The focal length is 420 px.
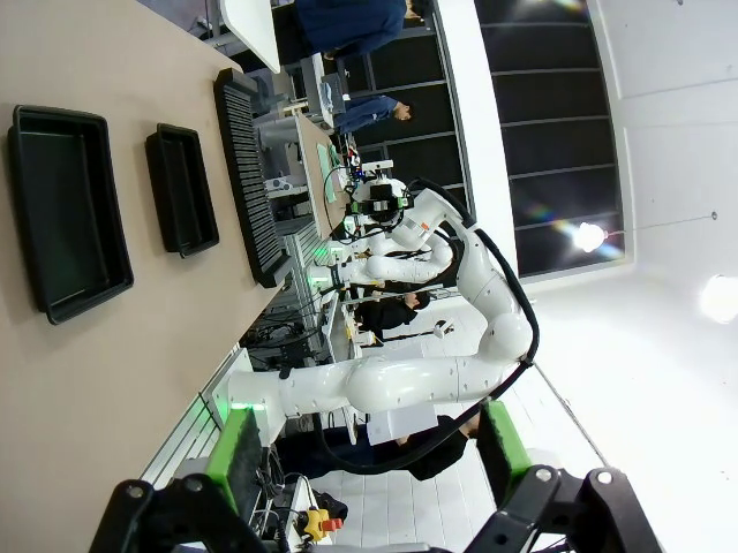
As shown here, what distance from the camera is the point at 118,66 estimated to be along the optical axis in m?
0.420

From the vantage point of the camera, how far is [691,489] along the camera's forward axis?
2.059m

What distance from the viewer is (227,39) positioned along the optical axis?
107.4 cm

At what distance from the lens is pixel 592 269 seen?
5.412 metres

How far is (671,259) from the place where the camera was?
13.736 ft

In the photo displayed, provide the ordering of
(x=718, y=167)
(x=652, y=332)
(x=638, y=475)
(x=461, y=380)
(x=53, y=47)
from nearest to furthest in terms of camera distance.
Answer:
1. (x=53, y=47)
2. (x=461, y=380)
3. (x=638, y=475)
4. (x=718, y=167)
5. (x=652, y=332)

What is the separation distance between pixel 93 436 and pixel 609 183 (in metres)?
6.135

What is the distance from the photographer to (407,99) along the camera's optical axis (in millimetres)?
5112

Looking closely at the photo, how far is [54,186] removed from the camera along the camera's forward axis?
1.020 ft

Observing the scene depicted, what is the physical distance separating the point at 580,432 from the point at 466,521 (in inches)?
49.39

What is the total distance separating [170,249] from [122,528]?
519 mm

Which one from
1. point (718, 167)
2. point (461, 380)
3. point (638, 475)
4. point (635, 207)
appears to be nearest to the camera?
point (461, 380)

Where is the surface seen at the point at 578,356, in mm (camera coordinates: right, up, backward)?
(2200, -782, -3972)

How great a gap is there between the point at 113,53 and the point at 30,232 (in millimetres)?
301

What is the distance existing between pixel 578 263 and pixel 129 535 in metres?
6.131

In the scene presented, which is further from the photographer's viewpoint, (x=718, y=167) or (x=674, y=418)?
(x=718, y=167)

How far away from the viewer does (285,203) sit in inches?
114.61

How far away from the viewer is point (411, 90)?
5.066 meters

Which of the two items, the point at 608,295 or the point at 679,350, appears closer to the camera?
the point at 679,350

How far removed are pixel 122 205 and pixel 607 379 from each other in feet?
13.585

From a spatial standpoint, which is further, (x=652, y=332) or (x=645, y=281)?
(x=645, y=281)

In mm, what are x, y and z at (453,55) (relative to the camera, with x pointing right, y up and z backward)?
(1093, 2942, -4787)

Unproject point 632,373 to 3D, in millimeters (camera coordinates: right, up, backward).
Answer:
(2551, -888, -3418)
